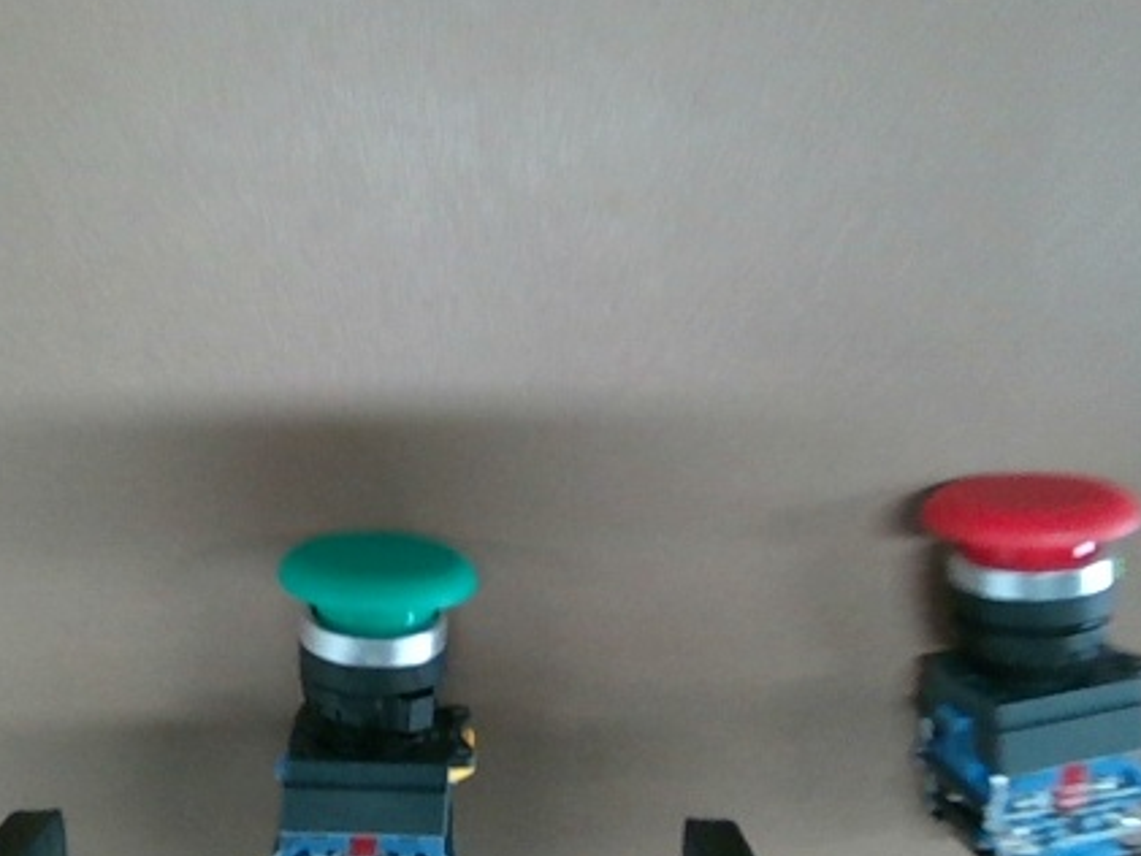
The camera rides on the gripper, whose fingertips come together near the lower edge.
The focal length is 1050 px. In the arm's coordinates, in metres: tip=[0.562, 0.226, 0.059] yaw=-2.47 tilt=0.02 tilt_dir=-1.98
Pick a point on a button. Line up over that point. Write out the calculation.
Button: at (372, 735)
Where the gripper would land: (392, 748)
Offset right in the picture ≈ -0.004 m
Offset up in the picture ≈ 0.002 m
Picture right, in the arm's axes = (cos(yaw), sin(yaw)) = (cos(-2.47), sin(-2.47)) = (-0.783, -0.622)
Picture up, in the arm's axes = (-sin(yaw), cos(yaw)) = (0.622, -0.783)
Move = offset right × picture right + offset up × picture up = -0.004 × (-0.783, -0.622) + 0.002 × (0.622, -0.783) = (0.004, 0.001) m
New position = tip + move = (0.562, 0.226) + (0.004, 0.001) = (0.566, 0.227) m
Distance to move = √(0.004² + 0.001²) = 0.004 m
Lined up already (within 0.02 m)? 0.004 < 0.02, so yes
